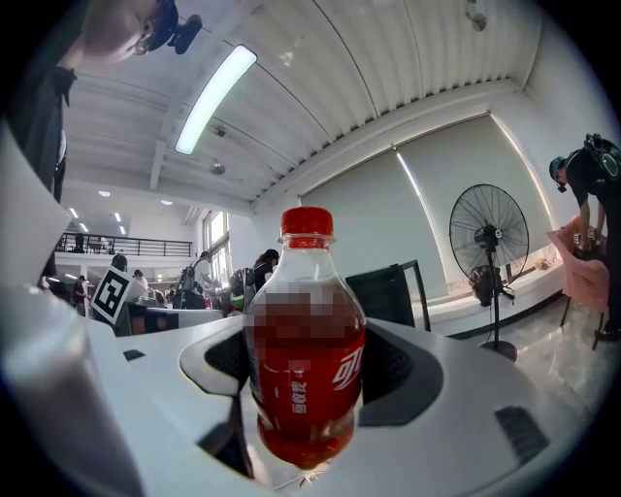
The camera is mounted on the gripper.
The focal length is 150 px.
1. Between the spot at <310, 322> and the spot at <311, 190>, which is further from where the shot was taken?
the spot at <311, 190>
2. How far into the scene is the spot at <403, 204>, counting from the camera?
1.66 m
3. Given the spot at <195, 282> and the spot at <344, 157>, return the one farther from the camera.
the spot at <344, 157>
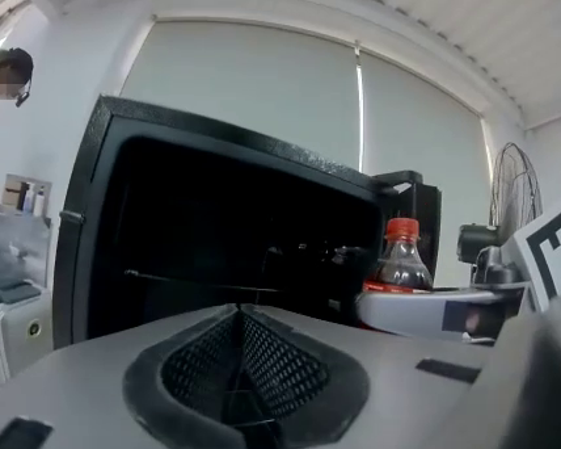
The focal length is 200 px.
4. Between the spot at <176, 124> and the spot at <361, 87>, which is further from where the shot was taken?
the spot at <361, 87>
5. How far into the scene is the spot at <269, 152>, counting from the camera?
0.18 m
6. Given the spot at <83, 310> and the spot at <202, 85>, return the one farther from the camera.
the spot at <202, 85>
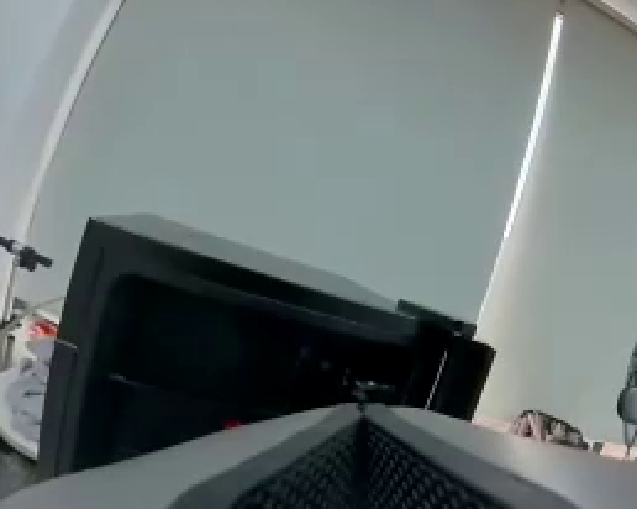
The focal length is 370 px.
7. Between the spot at <95, 273> and the spot at <601, 25>, which is further from where the shot was taken?
the spot at <601, 25>
8. How far into the scene is the spot at <243, 240>, counting from the camera?
1.29 m
9. Given the spot at <164, 60> and the spot at <186, 273>, return the one farther from the camera.
the spot at <164, 60>
